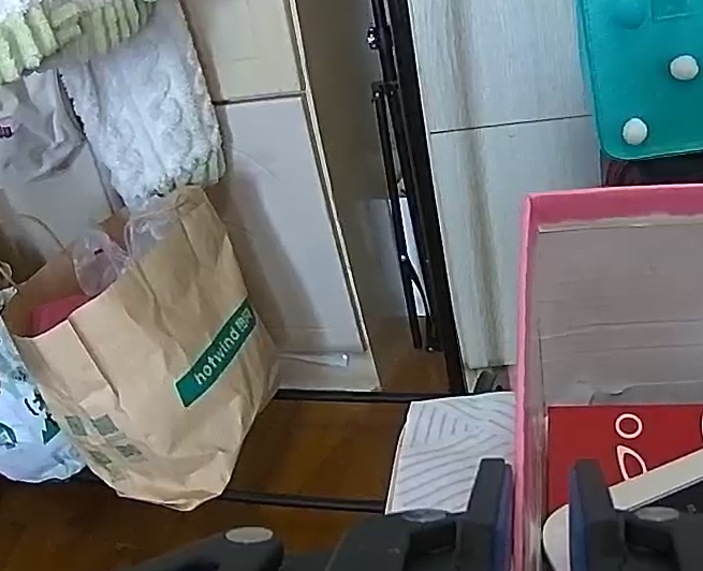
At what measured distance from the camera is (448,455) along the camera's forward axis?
30.9cm

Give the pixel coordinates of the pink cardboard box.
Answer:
(526, 317)

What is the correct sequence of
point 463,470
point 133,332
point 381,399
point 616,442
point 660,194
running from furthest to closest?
point 381,399, point 133,332, point 463,470, point 616,442, point 660,194

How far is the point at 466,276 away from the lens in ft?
3.563

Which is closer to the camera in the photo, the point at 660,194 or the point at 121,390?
the point at 660,194

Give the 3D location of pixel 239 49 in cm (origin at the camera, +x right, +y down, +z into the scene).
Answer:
(-16.2, -31.8, 106.3)

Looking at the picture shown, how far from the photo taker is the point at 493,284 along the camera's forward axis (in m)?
1.087

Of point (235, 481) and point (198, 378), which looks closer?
point (198, 378)

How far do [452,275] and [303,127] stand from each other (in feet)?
0.968

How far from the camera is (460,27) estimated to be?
0.897m

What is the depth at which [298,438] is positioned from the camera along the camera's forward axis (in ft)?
4.187

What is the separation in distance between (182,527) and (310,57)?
2.338 feet

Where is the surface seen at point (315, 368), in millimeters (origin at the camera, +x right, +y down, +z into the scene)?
(-63, 137, 1333)

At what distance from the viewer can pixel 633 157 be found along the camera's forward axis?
76.5cm

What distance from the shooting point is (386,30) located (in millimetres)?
958

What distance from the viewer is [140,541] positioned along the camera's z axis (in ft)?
3.854

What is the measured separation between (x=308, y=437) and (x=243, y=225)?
34.7 centimetres

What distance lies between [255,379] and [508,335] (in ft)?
1.191
